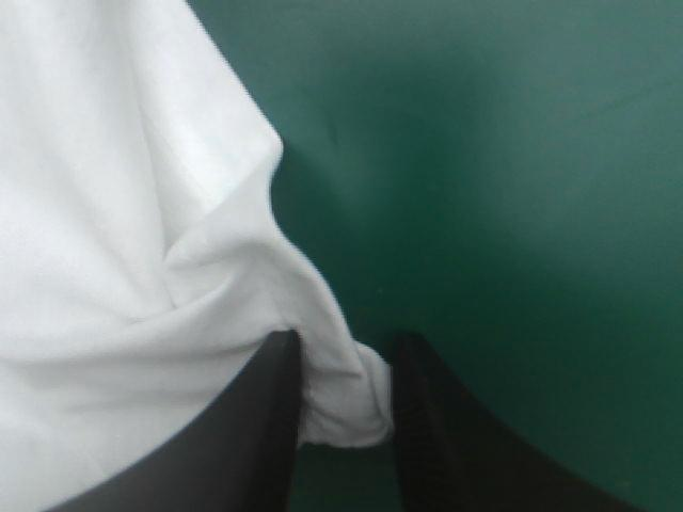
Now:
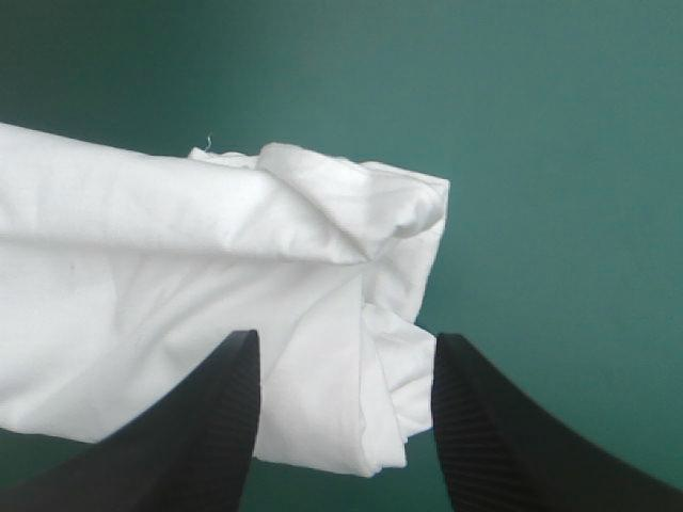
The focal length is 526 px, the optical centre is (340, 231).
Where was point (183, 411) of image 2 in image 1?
on the gripper
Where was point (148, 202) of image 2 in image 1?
out of view
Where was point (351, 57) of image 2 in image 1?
out of view
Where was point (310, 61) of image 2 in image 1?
out of view
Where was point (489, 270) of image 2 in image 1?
out of view
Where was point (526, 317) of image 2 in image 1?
out of view
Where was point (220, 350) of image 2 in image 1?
on the gripper
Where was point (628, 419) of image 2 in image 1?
out of view
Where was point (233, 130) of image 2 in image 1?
out of view
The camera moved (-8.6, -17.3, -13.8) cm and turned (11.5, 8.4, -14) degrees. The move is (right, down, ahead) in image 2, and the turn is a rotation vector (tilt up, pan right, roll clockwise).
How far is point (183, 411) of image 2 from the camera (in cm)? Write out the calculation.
Same point in image 1: it moves with the camera, so can't triangulate
Depth ≈ 8.4 cm
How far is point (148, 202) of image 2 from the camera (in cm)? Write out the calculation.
Same point in image 1: out of view, so can't triangulate
Depth ≈ 18.6 cm
